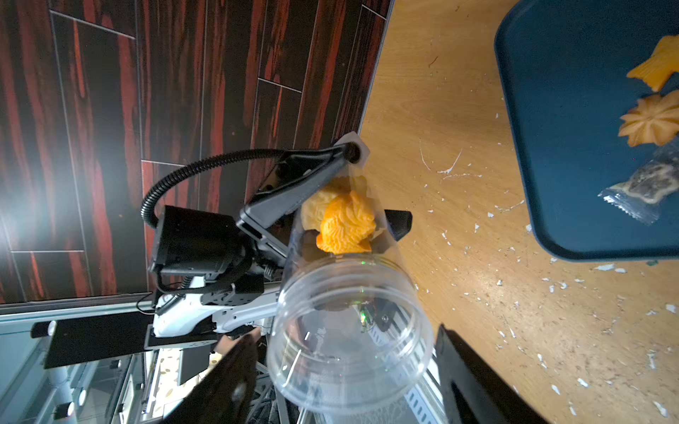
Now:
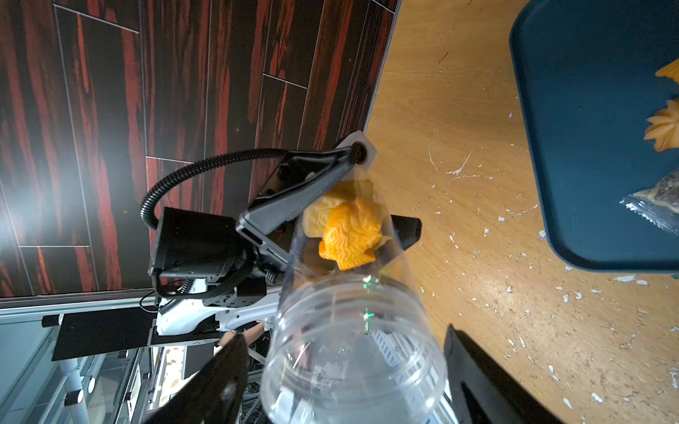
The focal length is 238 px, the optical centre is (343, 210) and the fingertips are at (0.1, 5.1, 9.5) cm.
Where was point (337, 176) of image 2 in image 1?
[333, 170]
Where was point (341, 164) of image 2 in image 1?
[336, 160]
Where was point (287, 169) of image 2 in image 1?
[285, 166]
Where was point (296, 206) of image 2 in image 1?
[294, 200]
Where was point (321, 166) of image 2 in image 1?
[318, 162]
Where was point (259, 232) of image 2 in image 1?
[259, 226]
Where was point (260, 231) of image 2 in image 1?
[260, 225]
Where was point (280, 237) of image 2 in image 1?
[279, 231]
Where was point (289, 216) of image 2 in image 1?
[288, 210]
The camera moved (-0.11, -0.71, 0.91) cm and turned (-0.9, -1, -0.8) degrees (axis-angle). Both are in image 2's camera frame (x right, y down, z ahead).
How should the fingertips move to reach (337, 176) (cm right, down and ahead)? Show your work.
Same point in image 1: (333, 170)
Lens distortion: small, but non-square pixels can throw off triangulation
Estimated depth ≈ 13.5 cm
Right of the camera = (x - centre x) * depth / focal length = (337 - 343) * 13.5 / 238 = -0.3 cm
Down from the camera = (y - centre y) * depth / focal length = (176 - 210) * 13.5 / 238 = -1.9 cm
Offset = (right, down, depth) - fingertips = (-0.3, -1.9, 13.5) - (0.1, 5.1, 9.5) = (-0.4, -7.0, 4.0) cm
Would closing now pinch that exact spot? no
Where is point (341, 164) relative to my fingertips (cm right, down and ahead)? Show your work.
Same point in image 1: (336, 160)
Lens distortion: small
Without the rotation = (336, 160) rotated by (0.9, 1, 0.8) degrees = (341, 156)
Disparity in y = 156 - 164 = -8 px, too small to triangulate
Estimated depth ≈ 13.3 cm
Right of the camera ≈ -0.1 cm
Down from the camera ≈ -2.4 cm
Offset = (right, down, depth) - fingertips = (-0.1, -2.4, 13.3) - (0.1, 5.1, 9.5) = (-0.2, -7.5, 3.8) cm
Would closing now pinch that exact spot? no
